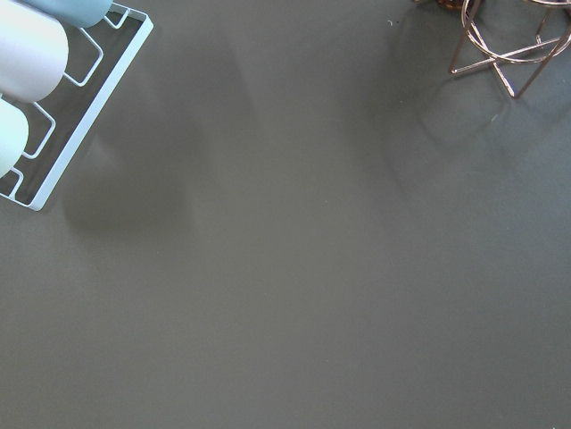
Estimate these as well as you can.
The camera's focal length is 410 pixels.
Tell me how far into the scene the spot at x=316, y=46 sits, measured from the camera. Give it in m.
0.410 m

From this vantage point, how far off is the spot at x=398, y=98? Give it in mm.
384 mm

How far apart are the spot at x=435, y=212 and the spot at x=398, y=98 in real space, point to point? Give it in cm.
11.3 cm

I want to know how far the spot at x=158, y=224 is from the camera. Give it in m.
0.376 m

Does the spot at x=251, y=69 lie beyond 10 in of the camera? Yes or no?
Yes

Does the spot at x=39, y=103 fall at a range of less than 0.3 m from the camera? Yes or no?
No

